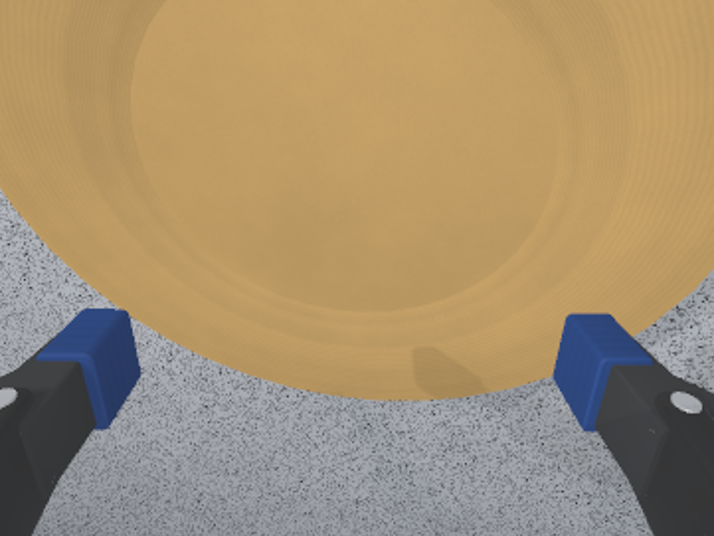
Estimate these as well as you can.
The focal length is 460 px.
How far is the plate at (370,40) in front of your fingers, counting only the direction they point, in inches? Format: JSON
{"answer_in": 1.5}
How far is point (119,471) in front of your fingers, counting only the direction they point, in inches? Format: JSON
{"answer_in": 7.2}
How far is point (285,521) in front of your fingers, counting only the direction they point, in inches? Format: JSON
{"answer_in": 7.0}
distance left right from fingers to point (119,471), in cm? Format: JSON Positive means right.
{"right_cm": -19.3}
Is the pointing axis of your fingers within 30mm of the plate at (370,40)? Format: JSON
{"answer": false}
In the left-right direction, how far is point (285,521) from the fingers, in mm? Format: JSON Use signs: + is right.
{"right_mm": -59}
